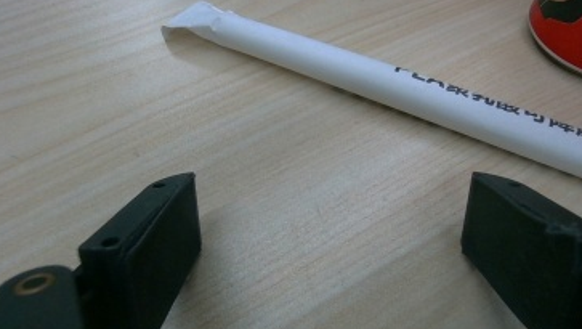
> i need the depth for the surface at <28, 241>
About 11cm
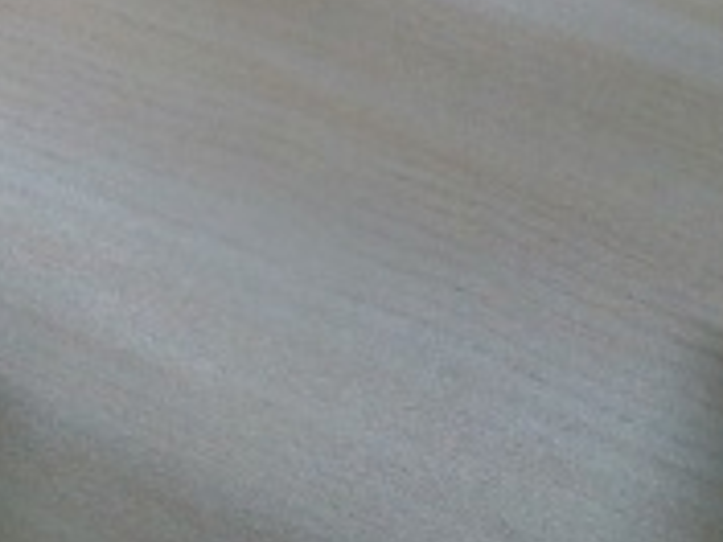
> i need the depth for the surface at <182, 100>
About 12cm
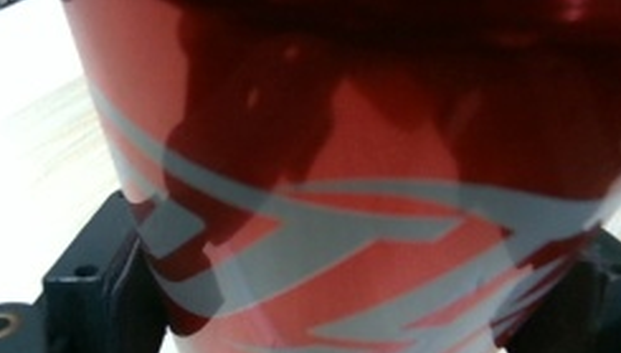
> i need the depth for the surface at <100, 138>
About 34cm
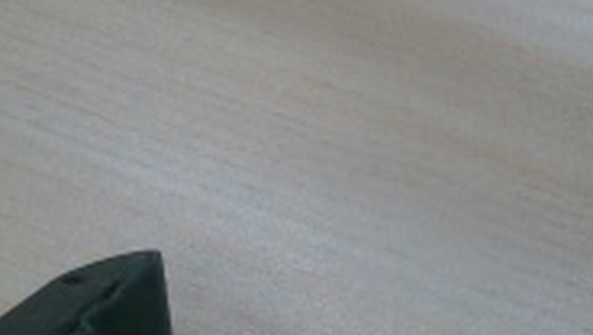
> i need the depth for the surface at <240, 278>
About 11cm
